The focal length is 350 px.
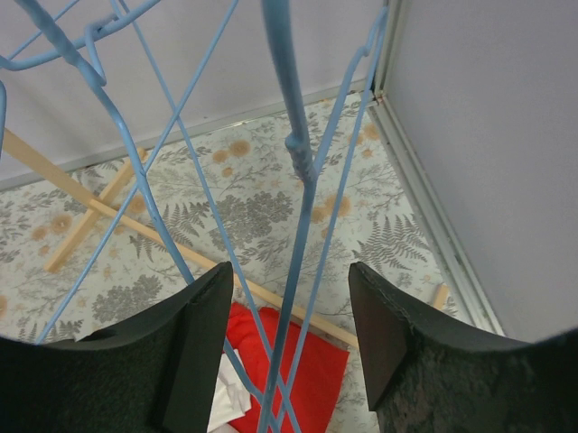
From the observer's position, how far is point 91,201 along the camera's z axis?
1.999 ft

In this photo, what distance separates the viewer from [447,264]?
57.1cm

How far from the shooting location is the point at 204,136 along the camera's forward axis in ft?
2.302

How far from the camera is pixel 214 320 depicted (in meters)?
0.109

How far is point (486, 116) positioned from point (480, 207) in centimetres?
13.8

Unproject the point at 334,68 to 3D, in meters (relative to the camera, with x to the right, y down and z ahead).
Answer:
(0.083, -0.300, 0.693)

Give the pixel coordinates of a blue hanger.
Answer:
[295, 135]

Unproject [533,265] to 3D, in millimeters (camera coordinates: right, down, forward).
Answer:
(309, 58, 449)

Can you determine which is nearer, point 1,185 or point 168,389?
point 168,389

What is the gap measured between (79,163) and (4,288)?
26.2cm

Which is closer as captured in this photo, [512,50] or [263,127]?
[512,50]

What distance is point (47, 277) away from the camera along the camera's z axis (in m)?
0.611

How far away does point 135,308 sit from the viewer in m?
0.578

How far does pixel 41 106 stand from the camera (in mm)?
585

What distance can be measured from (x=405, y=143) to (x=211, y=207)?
0.378m

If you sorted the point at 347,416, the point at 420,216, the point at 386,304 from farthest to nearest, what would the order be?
the point at 420,216 → the point at 347,416 → the point at 386,304

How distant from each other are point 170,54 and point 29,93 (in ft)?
0.760

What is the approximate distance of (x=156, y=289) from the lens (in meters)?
0.588
